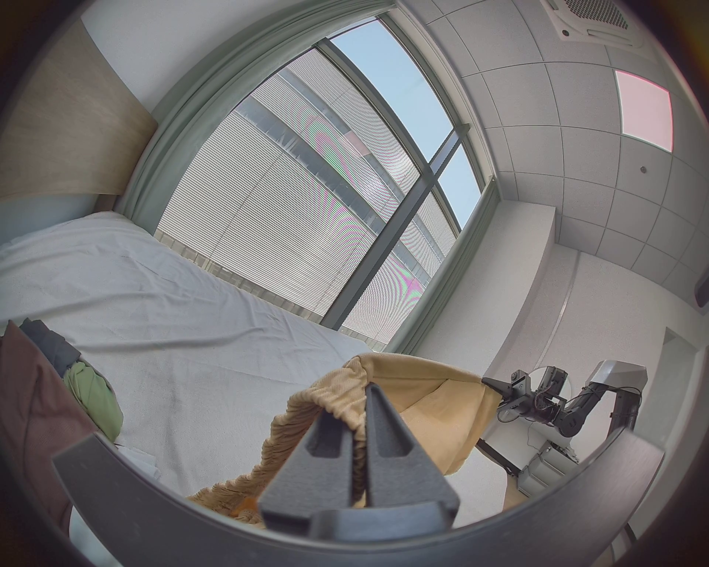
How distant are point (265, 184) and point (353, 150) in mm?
682

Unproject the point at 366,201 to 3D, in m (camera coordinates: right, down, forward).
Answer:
(0.095, -0.645, 1.428)

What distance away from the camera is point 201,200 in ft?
2.727

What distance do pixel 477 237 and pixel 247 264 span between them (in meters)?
2.424

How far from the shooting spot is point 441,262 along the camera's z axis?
2041 millimetres

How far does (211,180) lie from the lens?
82.5cm

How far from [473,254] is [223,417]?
2.595m

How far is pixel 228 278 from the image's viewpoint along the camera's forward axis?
3.457 feet

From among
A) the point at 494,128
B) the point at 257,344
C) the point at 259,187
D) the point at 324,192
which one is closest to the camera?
the point at 257,344

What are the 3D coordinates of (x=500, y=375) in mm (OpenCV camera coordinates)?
(1836, 1157, 1904)

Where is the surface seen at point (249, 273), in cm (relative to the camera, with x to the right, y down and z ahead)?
(-67.0, -6.4, 113.0)

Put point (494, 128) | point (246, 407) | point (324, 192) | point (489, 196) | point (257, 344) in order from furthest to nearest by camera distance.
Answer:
point (489, 196) > point (494, 128) > point (324, 192) > point (257, 344) > point (246, 407)

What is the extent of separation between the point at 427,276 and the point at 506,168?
1.737 meters

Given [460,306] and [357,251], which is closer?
[357,251]

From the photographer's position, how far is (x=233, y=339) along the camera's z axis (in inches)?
21.94

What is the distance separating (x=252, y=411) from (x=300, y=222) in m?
1.111

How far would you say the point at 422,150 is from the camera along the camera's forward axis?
153.4cm

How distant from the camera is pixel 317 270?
139.6 cm

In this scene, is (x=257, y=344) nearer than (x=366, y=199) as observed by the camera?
Yes

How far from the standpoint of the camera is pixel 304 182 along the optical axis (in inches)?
44.60

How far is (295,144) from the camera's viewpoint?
1013 mm

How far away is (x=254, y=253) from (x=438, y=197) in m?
1.745
